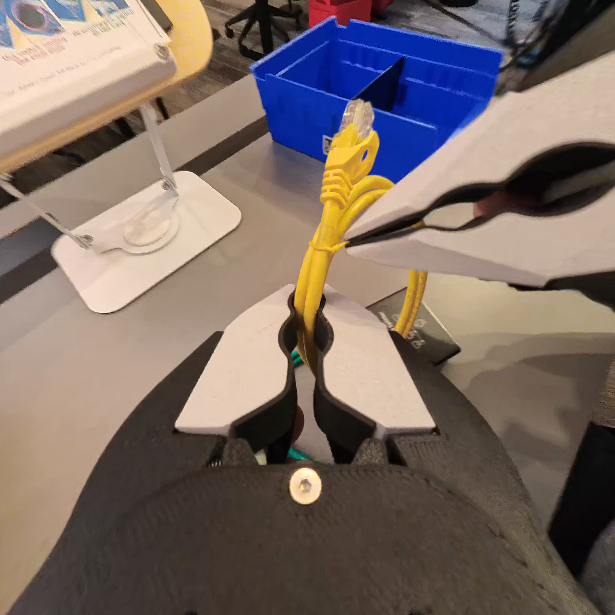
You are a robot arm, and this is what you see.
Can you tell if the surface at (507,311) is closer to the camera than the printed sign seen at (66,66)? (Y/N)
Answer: N.
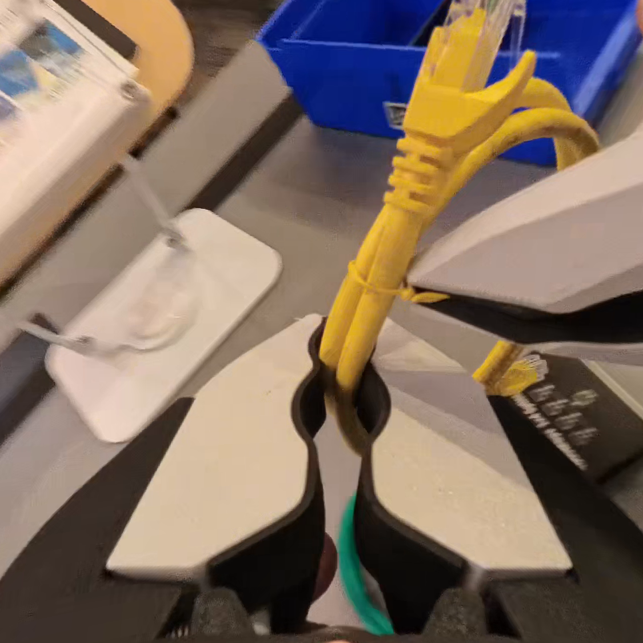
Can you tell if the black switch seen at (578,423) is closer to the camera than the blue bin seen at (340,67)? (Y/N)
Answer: Y.
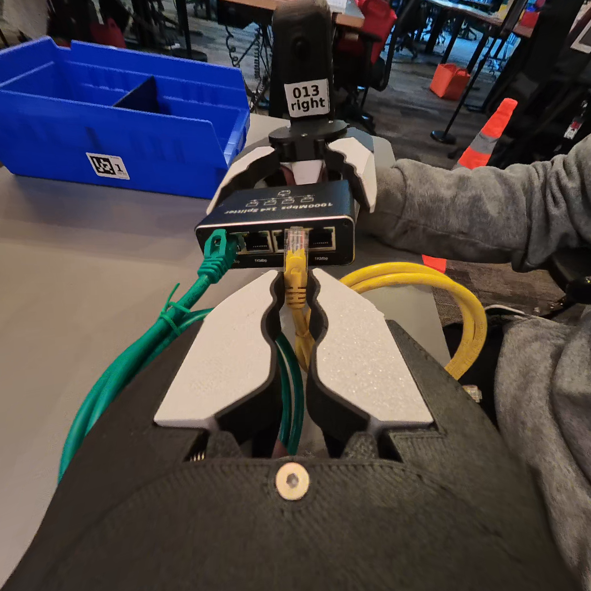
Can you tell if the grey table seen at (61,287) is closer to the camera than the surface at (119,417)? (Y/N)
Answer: N.
